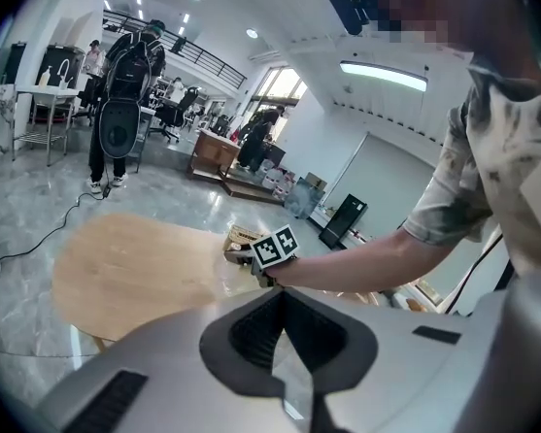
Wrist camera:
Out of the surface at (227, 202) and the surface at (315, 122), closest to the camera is the surface at (227, 202).
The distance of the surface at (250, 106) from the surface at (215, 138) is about 581 centimeters.
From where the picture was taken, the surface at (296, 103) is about 433 centimeters away.
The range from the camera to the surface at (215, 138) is 199 centimeters.
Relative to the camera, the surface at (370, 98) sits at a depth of 203 centimeters.
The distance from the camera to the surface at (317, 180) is 343 centimeters.
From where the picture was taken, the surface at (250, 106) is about 606 centimeters away.
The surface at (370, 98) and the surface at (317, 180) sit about 217 centimeters from each other.
